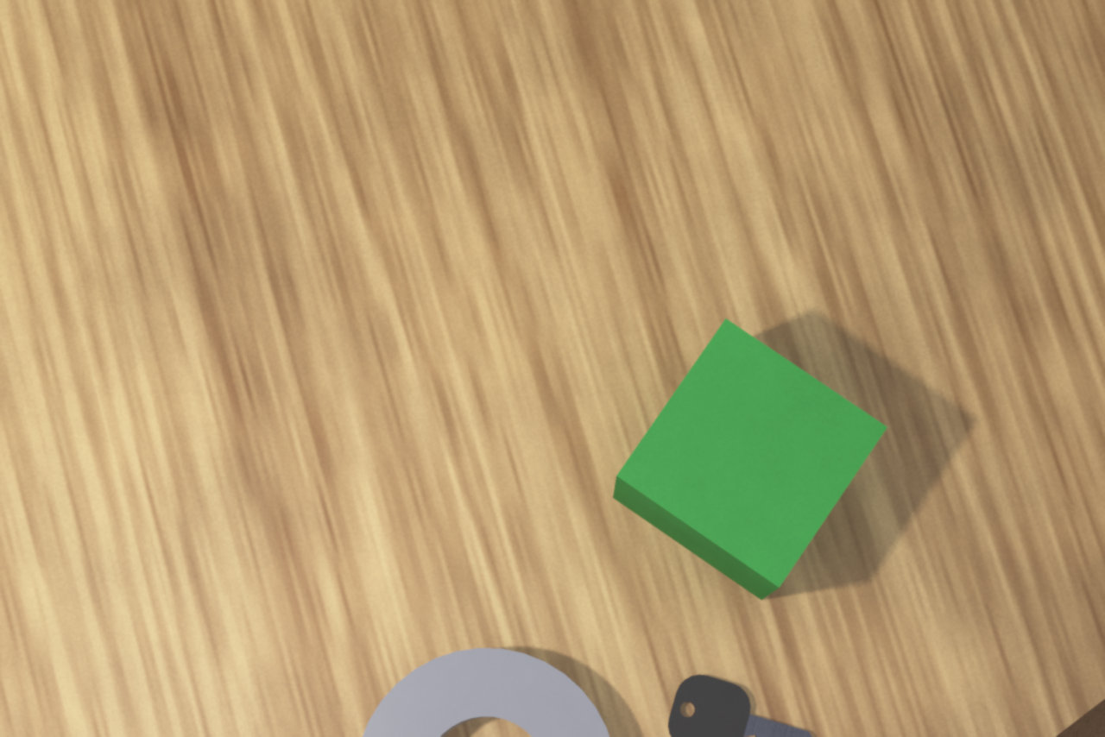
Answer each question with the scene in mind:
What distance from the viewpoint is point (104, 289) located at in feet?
1.836

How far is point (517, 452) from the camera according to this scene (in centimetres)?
55.0

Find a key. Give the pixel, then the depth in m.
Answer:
(721,712), 0.534 m

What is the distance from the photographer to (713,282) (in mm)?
558

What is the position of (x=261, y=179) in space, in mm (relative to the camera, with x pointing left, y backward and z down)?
(80, -565, -52)

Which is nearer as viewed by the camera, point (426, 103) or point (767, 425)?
point (767, 425)

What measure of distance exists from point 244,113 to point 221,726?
16.8cm

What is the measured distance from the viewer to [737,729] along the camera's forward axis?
53.3cm

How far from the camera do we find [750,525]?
0.498 metres

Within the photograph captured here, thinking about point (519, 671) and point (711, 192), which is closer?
point (519, 671)

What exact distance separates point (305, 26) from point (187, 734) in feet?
0.646

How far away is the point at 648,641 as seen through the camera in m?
0.541

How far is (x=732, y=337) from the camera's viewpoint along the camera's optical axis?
507mm

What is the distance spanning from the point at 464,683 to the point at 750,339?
114mm

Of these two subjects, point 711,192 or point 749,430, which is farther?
point 711,192

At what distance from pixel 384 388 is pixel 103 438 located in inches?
3.03

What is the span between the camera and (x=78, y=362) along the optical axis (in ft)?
1.824

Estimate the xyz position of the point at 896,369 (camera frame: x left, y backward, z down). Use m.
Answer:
(-0.093, -0.553, 0.000)
